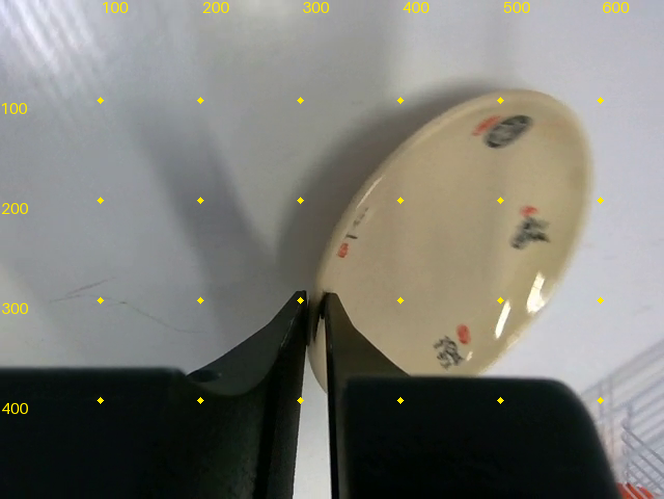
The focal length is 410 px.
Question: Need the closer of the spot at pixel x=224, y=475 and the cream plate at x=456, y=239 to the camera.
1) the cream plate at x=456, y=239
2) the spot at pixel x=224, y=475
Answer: 2

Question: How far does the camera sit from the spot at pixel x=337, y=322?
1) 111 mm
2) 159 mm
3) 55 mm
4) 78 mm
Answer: 1

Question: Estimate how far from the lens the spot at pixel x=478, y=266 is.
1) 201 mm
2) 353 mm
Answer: 1

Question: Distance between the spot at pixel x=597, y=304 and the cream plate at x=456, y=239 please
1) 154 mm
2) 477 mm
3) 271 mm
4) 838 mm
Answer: 1

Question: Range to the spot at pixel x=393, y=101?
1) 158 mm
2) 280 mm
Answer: 1

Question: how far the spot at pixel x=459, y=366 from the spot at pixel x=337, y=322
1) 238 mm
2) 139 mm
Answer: 2

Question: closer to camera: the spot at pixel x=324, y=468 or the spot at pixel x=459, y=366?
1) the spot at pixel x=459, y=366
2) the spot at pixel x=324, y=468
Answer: 2

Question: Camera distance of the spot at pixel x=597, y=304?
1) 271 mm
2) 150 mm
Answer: 1

